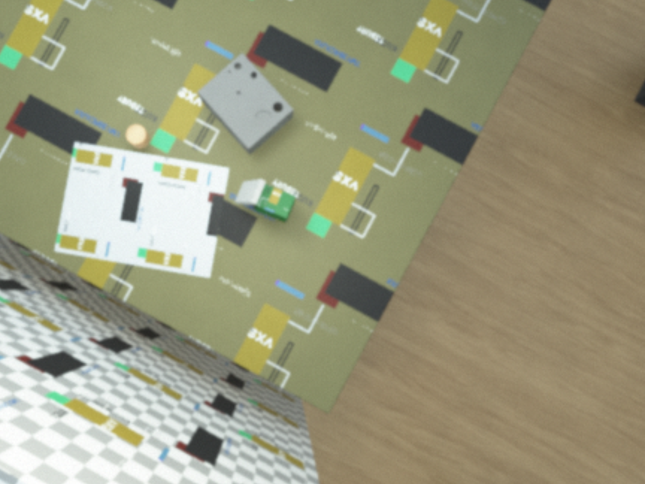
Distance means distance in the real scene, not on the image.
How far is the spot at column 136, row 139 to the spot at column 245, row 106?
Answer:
0.209 m
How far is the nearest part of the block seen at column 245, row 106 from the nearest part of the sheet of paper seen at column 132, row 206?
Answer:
0.046 m
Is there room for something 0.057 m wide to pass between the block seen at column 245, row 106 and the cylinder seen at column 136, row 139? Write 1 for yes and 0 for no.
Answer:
1
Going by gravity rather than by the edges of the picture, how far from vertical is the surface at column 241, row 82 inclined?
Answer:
90°
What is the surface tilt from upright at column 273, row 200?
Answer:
89°
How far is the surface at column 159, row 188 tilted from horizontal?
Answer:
0°
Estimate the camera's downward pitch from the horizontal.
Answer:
82°
